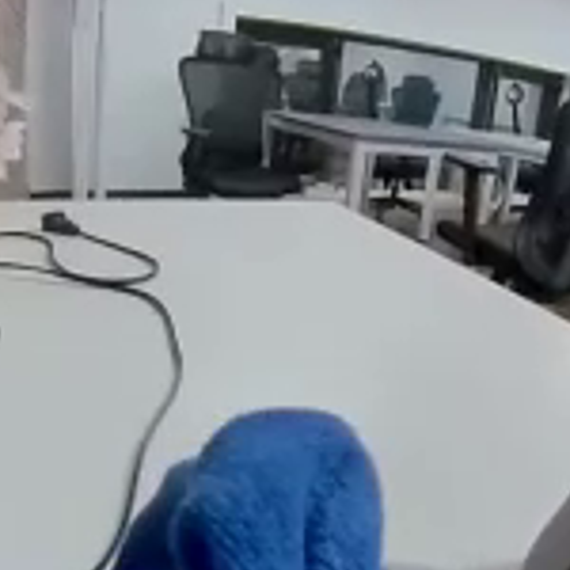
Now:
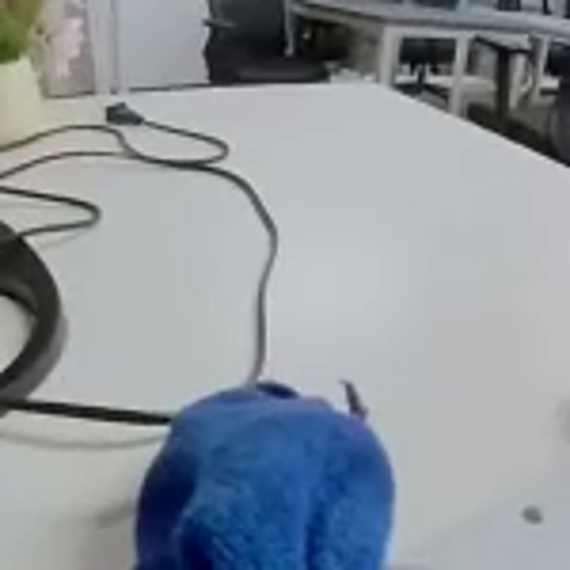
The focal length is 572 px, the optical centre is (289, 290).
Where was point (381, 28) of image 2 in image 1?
[354, 144]
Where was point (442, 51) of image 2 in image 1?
[414, 167]
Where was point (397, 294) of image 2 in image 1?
hidden
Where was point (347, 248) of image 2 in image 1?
[258, 391]
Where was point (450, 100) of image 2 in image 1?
[421, 216]
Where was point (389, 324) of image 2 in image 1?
hidden
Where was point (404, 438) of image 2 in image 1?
out of view
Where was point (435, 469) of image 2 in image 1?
out of view
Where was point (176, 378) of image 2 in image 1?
[22, 545]
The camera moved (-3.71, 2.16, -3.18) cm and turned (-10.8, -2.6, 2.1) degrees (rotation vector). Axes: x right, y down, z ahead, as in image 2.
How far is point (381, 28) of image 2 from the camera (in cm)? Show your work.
Same point in image 1: (354, 144)
Lens distortion: too large to triangulate
Depth ≈ 215.4 cm
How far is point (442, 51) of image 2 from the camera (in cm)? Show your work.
Same point in image 1: (414, 167)
Lens distortion: too large to triangulate
Depth ≈ 349.6 cm
